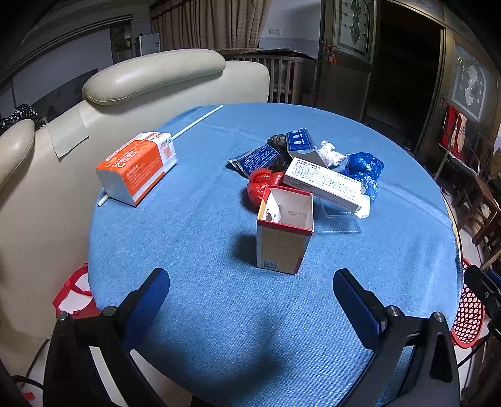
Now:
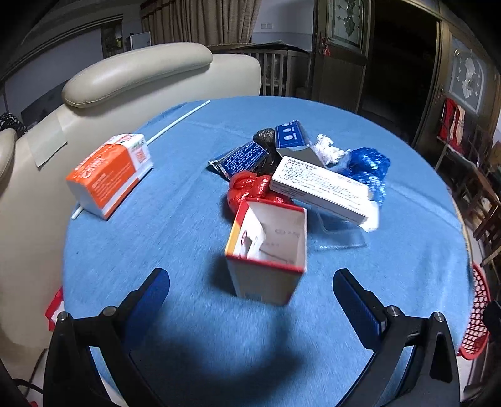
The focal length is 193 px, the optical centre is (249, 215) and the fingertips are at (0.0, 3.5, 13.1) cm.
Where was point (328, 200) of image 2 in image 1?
[329, 192]
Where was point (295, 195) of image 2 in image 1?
[303, 188]
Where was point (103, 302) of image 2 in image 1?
[134, 276]
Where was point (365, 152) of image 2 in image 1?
[361, 156]
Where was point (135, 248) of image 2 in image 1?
[165, 229]
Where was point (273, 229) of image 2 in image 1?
[287, 210]
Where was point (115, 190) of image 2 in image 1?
[145, 181]
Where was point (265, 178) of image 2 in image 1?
[279, 174]
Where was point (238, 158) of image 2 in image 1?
[255, 158]
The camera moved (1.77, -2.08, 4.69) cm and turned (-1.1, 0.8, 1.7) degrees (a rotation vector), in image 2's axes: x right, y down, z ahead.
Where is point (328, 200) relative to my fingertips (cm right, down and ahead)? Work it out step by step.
Same point in image 1: (329, 192)
Lens distortion: too large to triangulate
Estimated depth ≈ 17.0 cm
Right of the camera ≈ 7.4 cm
Down from the camera ≈ -1.4 cm
Offset = (right, down, depth) - fingertips = (7.4, -1.4, 17.0) - (0.0, 3.5, 13.1) = (7.4, -4.9, 3.9) cm
Between the fingers? no
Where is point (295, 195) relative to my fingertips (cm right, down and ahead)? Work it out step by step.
Same point in image 1: (303, 188)
Lens distortion: too large to triangulate
Estimated depth ≈ 18.3 cm
Right of the camera = (x - centre x) × depth / focal length = (295 - 249) × 18.3 / 193 = 4.4 cm
Down from the camera = (y - centre y) × depth / focal length = (195 - 215) × 18.3 / 193 = -1.9 cm
Offset = (right, down, depth) - fingertips = (4.4, -1.9, 18.3) - (0.0, 3.5, 13.1) = (4.4, -5.4, 5.2) cm
Between the fingers? no
